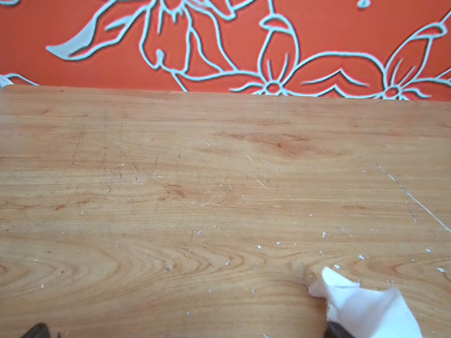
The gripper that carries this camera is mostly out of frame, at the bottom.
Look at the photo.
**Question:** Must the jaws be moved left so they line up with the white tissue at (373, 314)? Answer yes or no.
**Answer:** No.

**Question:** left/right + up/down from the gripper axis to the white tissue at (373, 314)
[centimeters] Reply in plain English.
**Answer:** You'd move 11.3 cm to the right and 5.2 cm down.

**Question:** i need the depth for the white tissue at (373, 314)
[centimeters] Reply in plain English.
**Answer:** That's 16.3 cm.

